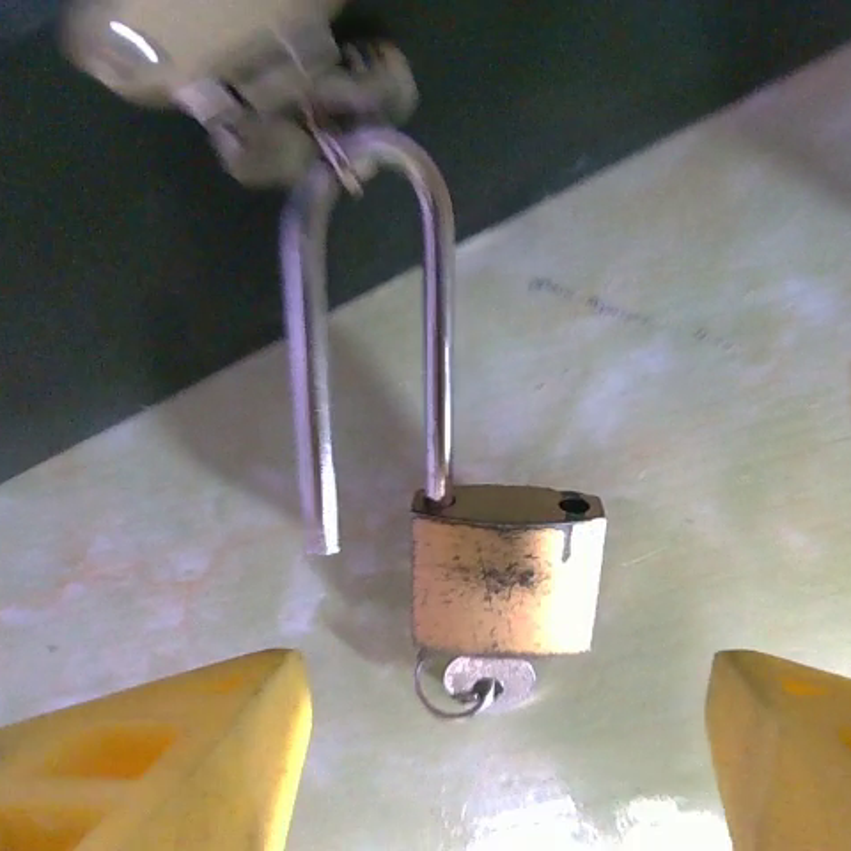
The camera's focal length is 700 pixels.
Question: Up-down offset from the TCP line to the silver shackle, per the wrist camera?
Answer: 2.4 inches up

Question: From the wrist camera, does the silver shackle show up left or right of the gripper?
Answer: Left

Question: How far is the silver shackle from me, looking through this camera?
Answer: 3.0 inches

